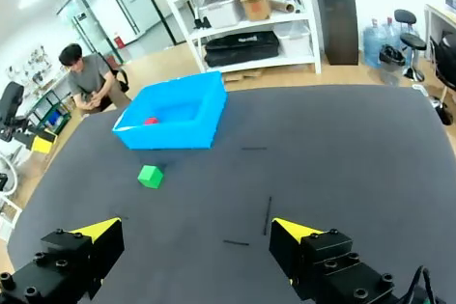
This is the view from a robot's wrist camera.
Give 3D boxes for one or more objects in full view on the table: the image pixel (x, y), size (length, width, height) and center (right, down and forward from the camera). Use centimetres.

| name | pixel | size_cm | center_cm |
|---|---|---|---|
| green cube | [150, 176] | [3.6, 3.5, 2.8] | [-13.9, 5.0, 35.7] |

